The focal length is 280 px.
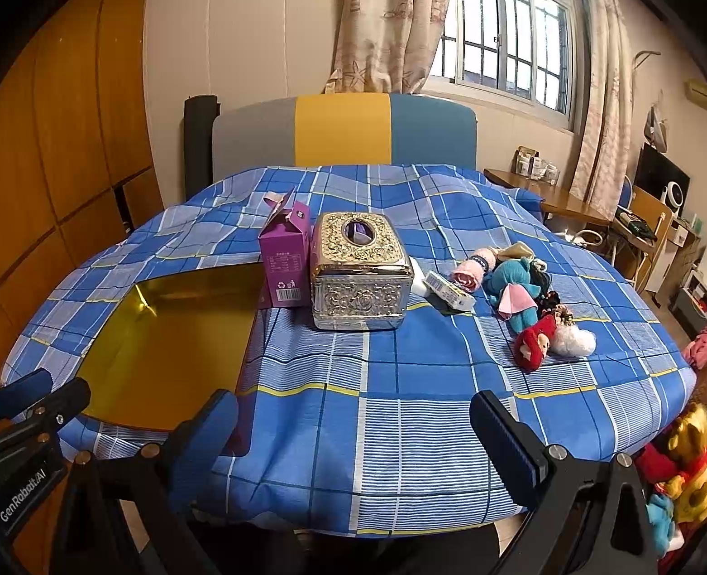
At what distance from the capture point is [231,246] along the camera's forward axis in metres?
0.573

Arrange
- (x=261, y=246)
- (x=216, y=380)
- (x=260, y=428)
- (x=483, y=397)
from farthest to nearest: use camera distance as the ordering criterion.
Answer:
(x=261, y=246) → (x=216, y=380) → (x=260, y=428) → (x=483, y=397)

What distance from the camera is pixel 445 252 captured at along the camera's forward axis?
549 millimetres

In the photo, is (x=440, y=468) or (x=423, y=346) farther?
(x=423, y=346)

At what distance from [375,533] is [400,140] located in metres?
1.167

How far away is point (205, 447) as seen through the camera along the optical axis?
2.88 inches

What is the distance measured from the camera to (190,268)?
19.84 inches

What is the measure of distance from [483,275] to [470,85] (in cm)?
133.5

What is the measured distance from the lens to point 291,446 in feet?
0.766

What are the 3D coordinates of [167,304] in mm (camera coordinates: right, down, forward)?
(-334, 25, 419)

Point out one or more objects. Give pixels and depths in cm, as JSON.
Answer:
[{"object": "blue plaid tablecloth", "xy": [401, 378], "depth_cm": 30.5}, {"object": "ornate metal tissue box", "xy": [360, 273], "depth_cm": 31.3}, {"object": "white pompom", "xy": [575, 341], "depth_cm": 29.5}, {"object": "pink plush", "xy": [469, 273], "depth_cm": 43.5}, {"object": "teal plush doll", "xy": [514, 287], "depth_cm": 39.8}, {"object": "purple carton", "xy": [285, 260], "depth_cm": 36.0}]

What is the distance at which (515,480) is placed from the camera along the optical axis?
6.0 cm

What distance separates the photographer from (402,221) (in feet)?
2.365

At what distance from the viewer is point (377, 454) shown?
0.754 feet

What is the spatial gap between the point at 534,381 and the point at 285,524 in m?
0.336

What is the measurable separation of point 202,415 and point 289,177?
0.852 m

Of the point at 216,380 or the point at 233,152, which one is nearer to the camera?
the point at 216,380

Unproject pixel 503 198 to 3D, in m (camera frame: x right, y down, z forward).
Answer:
(0.514, -0.316, 0.830)
